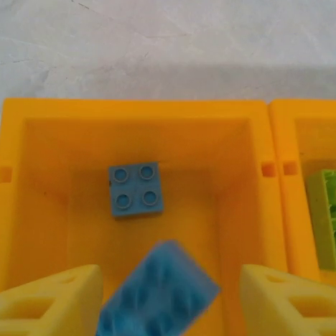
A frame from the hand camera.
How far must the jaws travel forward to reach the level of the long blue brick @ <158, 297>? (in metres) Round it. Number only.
0.02
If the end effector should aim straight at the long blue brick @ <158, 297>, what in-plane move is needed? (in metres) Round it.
left by 0.00, then down by 0.03
